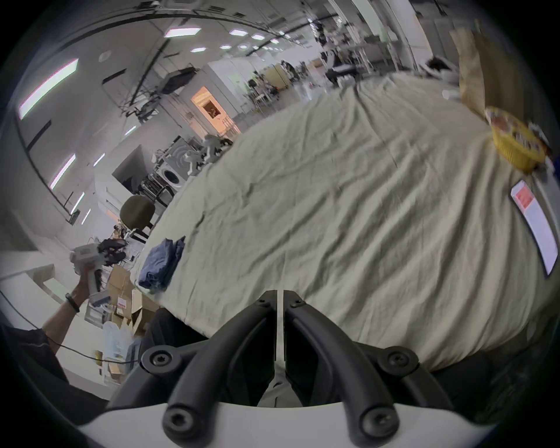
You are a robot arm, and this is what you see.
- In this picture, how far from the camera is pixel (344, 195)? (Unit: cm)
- roughly 25.5 centimeters
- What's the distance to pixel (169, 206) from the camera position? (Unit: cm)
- roughly 95.6 centimeters
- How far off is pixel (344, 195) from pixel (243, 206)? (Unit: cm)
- roughly 24.1 centimeters
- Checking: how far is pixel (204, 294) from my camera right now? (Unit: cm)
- roughly 29.3 centimeters
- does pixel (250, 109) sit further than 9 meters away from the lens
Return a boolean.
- false
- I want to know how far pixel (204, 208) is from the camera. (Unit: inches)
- roughly 20.9 inches
